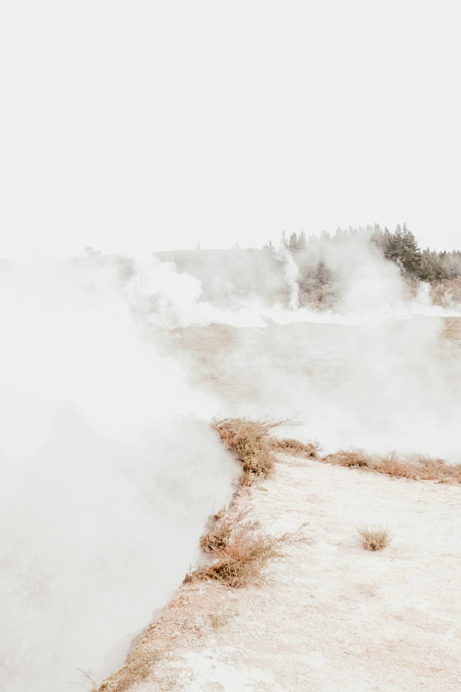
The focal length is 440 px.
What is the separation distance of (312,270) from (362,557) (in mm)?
28366

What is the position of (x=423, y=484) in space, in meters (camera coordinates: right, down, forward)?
(3.74, 2.67, 8.67)

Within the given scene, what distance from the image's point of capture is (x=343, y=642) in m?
3.75

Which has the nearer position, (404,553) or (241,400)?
(404,553)

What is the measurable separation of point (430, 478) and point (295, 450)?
2.75m

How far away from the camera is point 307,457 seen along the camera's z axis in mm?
9719

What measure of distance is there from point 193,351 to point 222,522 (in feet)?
35.2

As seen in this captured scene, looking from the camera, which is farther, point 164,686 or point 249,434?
point 249,434

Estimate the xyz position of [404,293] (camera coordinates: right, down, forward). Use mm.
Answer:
(11783, -3593, 29649)

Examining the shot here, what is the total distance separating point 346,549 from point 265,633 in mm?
2030

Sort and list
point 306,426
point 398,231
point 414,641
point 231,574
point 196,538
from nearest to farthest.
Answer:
point 414,641 < point 231,574 < point 196,538 < point 306,426 < point 398,231

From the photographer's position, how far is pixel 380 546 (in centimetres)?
553

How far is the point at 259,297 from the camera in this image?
28387mm

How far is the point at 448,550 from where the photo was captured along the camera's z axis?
18.8 ft

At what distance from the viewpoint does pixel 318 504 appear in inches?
279

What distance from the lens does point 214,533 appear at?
5.54 m

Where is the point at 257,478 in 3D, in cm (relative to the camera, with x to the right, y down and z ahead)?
(46, 228, 767)

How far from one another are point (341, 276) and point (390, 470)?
24152 millimetres

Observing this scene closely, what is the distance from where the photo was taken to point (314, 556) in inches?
207

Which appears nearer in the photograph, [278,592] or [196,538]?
[278,592]

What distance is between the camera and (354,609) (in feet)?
13.9

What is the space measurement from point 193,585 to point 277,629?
1.07m

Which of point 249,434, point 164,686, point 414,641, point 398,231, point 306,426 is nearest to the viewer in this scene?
point 164,686
